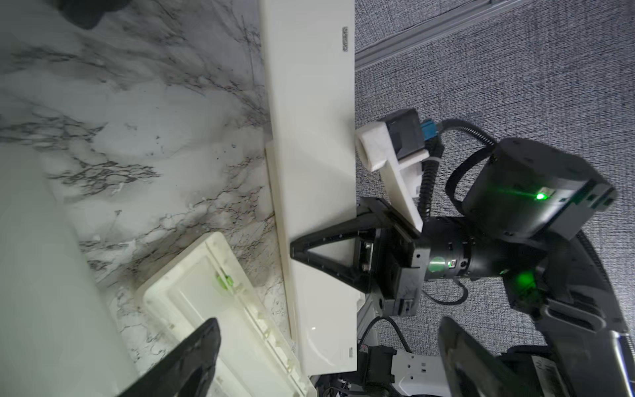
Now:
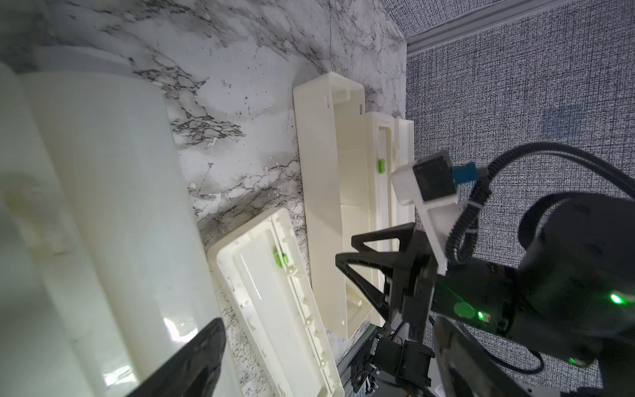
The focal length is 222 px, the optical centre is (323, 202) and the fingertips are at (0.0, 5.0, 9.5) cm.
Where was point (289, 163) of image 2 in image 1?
[218, 195]
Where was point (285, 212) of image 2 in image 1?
[221, 236]
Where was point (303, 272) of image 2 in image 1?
[253, 291]
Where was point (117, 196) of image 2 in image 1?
out of view
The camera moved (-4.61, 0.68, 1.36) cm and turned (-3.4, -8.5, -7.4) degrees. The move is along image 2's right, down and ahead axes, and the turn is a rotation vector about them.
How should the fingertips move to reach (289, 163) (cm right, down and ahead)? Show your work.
Match in image 1: (218, 195)
Lens distortion: small
With the camera's turn undone = (218, 195) rotated by (3.4, 8.5, 7.4) degrees = (258, 172)
Parallax in x = 258 - 289 = -31 px
Pixels from centre = 258 - 323 = -65 px
Depth = (focal length * move right - pixels from centre * move ahead) / parallax = (222 * (-4.61) - (-65) * 1.36) / (-31) = (-1023.42 - (-88.4)) / (-31) = -935.02 / (-31) = 30.2 cm
Right of the camera ≈ -4.7 cm
Down from the camera ≈ -5.0 cm
Offset = (right, down, depth) - fingertips = (-4.7, -5.0, 30.2) - (0.0, 5.0, 9.5) = (-4.7, -10.0, 20.7) cm
Between the fingers? no
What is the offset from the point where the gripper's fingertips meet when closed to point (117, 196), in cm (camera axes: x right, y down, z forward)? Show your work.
Match in image 1: out of view, so can't triangulate
Estimated depth ≈ 12.1 cm
Right of the camera = (x - centre x) * depth / focal length = (117 - 323) * 12.1 / 222 = -11.2 cm
Down from the camera = (y - centre y) * depth / focal length = (196 - 202) * 12.1 / 222 = -0.3 cm
Offset = (right, down, depth) - fingertips = (-11.2, -0.3, 12.1) - (0.0, 5.0, 9.5) = (-11.2, -5.3, 2.6) cm
Between the fingers? no
